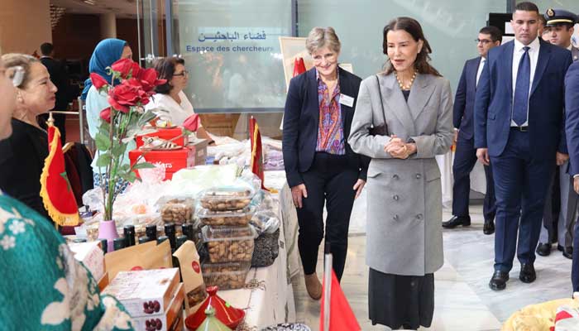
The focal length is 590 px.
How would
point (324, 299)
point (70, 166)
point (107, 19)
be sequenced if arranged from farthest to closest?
point (107, 19), point (70, 166), point (324, 299)

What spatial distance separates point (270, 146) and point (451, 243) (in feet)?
5.51

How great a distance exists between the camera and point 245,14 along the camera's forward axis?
6.04 metres

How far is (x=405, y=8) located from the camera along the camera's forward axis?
6.15 metres

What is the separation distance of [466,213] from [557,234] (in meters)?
0.80

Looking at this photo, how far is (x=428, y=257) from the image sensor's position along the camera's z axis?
262 cm

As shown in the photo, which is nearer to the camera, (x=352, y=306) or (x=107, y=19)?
(x=352, y=306)

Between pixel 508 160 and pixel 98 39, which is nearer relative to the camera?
pixel 508 160

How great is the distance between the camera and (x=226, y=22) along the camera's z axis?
6.04m

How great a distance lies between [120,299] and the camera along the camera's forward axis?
1.03m

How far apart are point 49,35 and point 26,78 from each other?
11.2 metres

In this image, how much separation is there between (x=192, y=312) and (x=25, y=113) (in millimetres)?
1488

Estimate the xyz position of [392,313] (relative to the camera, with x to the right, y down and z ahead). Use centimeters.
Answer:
(47, 67, 268)

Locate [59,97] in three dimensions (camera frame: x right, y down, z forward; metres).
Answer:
(-3.43, -1.02, 8.78)

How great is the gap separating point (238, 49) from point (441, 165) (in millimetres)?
2359

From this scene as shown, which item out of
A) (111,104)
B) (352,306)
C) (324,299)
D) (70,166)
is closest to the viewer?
(324,299)

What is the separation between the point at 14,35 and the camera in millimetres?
10430

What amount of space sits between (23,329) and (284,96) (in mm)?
5630

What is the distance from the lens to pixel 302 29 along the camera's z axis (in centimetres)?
609

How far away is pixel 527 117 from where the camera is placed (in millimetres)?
3451

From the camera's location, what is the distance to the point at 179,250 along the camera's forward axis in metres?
1.39

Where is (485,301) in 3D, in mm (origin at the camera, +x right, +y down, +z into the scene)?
(1139, 792, 3418)

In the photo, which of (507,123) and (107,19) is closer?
(507,123)
